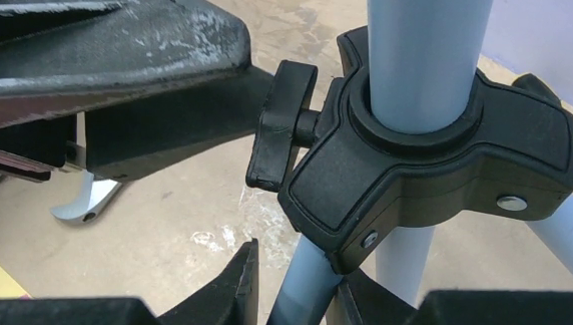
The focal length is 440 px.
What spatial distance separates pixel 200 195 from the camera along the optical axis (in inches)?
16.17

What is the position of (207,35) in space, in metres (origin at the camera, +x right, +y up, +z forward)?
(-0.018, 0.030, 0.101)

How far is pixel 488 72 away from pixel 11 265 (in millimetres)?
490

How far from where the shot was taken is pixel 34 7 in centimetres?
10.6

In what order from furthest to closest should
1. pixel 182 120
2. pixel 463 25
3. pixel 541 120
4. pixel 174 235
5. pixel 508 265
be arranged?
pixel 174 235, pixel 508 265, pixel 182 120, pixel 541 120, pixel 463 25

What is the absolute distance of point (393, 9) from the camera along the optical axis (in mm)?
70

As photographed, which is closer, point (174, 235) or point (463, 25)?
point (463, 25)

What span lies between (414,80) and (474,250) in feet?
0.98

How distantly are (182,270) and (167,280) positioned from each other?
14mm

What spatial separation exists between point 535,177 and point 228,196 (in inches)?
13.08

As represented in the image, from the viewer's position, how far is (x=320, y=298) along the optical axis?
0.329 feet

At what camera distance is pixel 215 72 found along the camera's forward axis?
0.329ft

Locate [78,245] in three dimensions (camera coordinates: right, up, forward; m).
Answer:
(-0.191, -0.076, 0.406)

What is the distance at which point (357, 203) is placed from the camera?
8.6 centimetres

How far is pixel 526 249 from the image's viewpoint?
331 millimetres

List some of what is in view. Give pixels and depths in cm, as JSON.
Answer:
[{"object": "black hub", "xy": [430, 165], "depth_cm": 8.9}]

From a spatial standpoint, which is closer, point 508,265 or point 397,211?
point 397,211

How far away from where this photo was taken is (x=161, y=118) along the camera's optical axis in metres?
0.14
